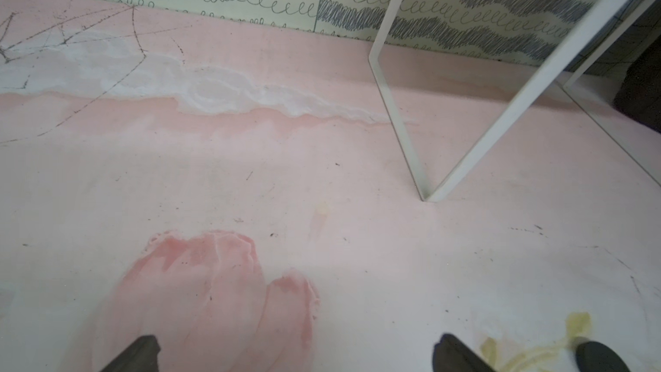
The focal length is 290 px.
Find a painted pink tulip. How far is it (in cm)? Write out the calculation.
Position in the image: (231, 325)
Opposite edges: (94, 341), (312, 341)
Apparent span = 312 − 94 = 218 px
Physical span ≈ 10.6 cm
Distance = focal length × physical span / apparent span = 290 × 10.6 / 218 = 14.1 cm
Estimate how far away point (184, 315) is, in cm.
15.1
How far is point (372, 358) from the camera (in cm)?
15.4
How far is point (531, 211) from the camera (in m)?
0.242
